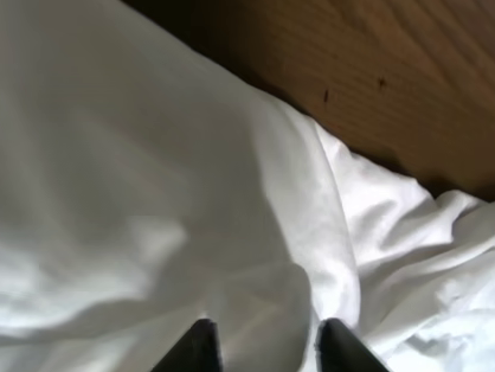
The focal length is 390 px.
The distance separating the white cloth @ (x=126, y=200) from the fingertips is 68 millimeters.
